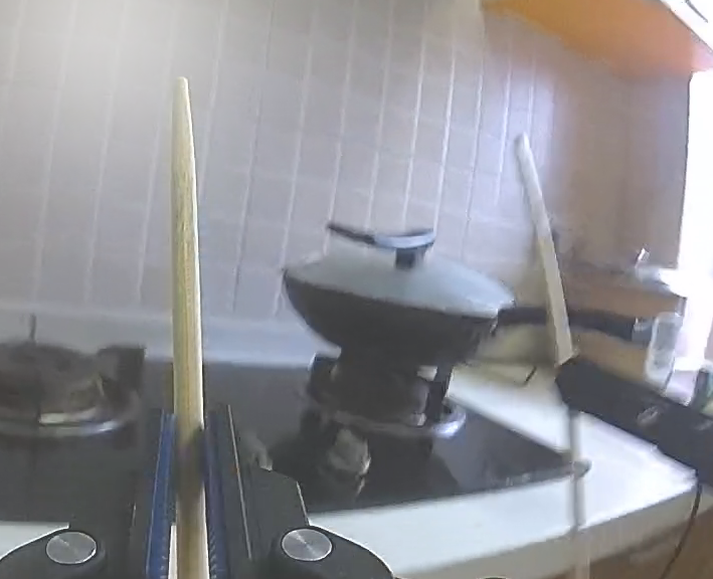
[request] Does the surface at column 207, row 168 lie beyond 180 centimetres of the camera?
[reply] no
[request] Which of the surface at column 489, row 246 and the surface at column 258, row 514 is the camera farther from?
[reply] surface at column 489, row 246
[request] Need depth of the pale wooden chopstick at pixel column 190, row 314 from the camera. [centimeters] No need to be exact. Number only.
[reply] 14
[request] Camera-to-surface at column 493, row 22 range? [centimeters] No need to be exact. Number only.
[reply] 114
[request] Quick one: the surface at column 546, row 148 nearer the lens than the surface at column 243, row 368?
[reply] no
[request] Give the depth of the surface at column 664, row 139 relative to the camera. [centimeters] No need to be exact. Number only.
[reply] 134
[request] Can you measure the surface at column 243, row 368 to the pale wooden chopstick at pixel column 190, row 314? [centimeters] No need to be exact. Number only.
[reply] 71
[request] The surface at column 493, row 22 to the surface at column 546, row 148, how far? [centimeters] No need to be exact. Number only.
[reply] 29
